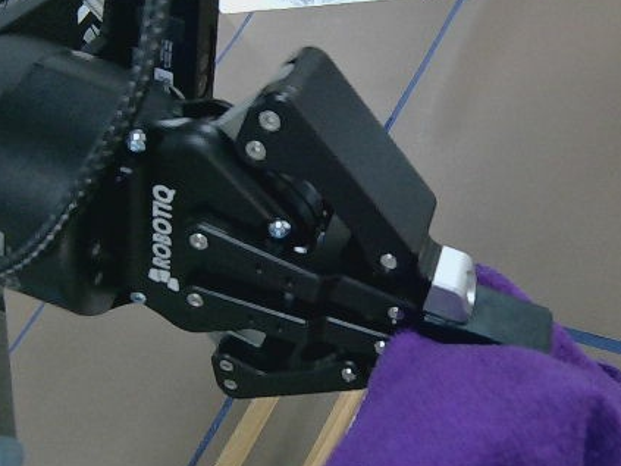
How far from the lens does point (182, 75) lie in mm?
249

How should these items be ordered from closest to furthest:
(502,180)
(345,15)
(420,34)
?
(502,180)
(420,34)
(345,15)

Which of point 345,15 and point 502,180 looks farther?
point 345,15

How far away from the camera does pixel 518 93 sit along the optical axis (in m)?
0.68

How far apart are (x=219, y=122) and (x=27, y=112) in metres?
0.05

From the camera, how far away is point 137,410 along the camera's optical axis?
72.2 centimetres

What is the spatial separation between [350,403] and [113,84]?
1.055 ft

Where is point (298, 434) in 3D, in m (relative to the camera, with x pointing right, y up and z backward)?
(-0.010, -0.175, -0.593)

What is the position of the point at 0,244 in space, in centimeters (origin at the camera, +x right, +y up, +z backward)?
(-8.7, -0.3, -19.6)

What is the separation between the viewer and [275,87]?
163 millimetres

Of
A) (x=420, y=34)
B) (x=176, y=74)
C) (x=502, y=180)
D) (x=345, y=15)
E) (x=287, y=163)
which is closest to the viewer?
(x=287, y=163)

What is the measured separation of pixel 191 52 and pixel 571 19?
1.894 feet

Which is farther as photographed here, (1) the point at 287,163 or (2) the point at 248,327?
(2) the point at 248,327

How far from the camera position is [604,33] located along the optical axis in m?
0.67

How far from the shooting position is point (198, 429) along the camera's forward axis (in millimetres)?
661

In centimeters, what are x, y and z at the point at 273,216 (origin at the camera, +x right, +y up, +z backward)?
(-1.0, 0.4, -18.2)

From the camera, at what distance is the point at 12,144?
0.19m

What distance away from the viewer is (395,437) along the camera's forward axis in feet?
0.50

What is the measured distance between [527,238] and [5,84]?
0.47 meters

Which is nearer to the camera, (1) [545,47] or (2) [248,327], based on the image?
(2) [248,327]

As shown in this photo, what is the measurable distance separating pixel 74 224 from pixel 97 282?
23mm

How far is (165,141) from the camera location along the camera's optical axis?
18.2 cm

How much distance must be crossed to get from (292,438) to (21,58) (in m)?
0.46
